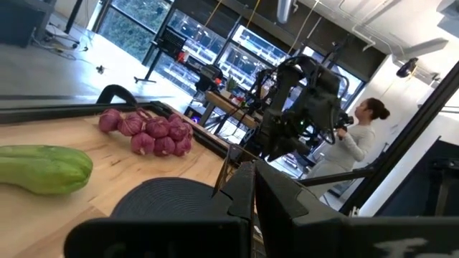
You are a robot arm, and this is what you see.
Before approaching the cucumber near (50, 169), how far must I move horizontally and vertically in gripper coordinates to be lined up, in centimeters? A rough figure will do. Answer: Left by 22 cm, then down by 8 cm
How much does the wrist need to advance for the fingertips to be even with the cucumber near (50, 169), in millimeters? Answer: Approx. 140 mm
